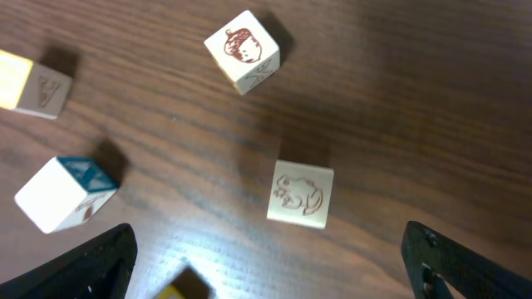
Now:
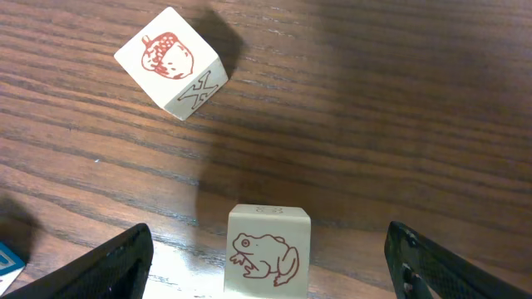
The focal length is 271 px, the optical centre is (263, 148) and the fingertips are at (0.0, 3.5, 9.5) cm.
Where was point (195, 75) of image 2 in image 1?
[260, 62]
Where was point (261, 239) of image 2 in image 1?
[297, 181]
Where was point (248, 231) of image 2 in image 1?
[289, 173]
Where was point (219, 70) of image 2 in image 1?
[276, 59]
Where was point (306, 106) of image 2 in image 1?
[337, 94]
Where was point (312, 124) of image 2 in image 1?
[340, 109]
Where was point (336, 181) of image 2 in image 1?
[354, 153]
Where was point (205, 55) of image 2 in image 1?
[270, 47]
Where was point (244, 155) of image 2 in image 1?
[285, 126]
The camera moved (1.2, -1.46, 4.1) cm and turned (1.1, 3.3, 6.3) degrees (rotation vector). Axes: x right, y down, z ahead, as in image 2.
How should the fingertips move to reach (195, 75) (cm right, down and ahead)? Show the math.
In image 1: (260, 62)
Lens distortion: small
With the camera's turn undone = (260, 62) rotated by (-1.1, -3.3, -6.3) degrees = (235, 69)
Disparity in x = 235 - 195 = 40 px
Pixels from centre = 235 - 263 = -28 px
Depth = (focal length * move right - pixels from centre * move ahead) / disparity = (271 * 1.2 - (-28) * 4.1) / 40 = (325.2 - (-114.8)) / 40 = 440 / 40 = 11.0 cm
Right of the camera = (x - centre x) * depth / focal length = (195 - 263) * 11.0 / 271 = -2.8 cm
Down from the camera = (y - centre y) * depth / focal length = (75 - 148) * 11.0 / 271 = -3.0 cm
From the fingertips = (right, down, depth) - fingertips = (-2.8, -3.0, 11.0) - (0.0, 3.5, 9.5) = (-2.8, -6.5, 1.5) cm
Between the fingers? no
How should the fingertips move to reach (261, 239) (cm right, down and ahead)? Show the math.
In image 1: (297, 181)
Lens distortion: small
With the camera's turn undone = (297, 181) rotated by (-1.1, -3.3, -6.3) degrees = (285, 183)
Disparity in y = 183 - 239 = -56 px
Pixels from centre = 183 - 148 = 35 px
Depth = (focal length * move down - pixels from centre * move ahead) / disparity = (271 * (-1.46) - 35 * 4.1) / (-56) = (-395.66 - 143.5) / (-56) = -539.16 / (-56) = 9.6 cm
Right of the camera = (x - centre x) * depth / focal length = (261 - 263) * 9.6 / 271 = -0.1 cm
Down from the camera = (y - centre y) * depth / focal length = (239 - 148) * 9.6 / 271 = 3.2 cm
From the fingertips = (right, down, depth) - fingertips = (-0.1, 3.2, 9.6) - (0.0, 3.5, 9.5) = (-0.1, -0.3, 0.1) cm
Between the fingers? yes
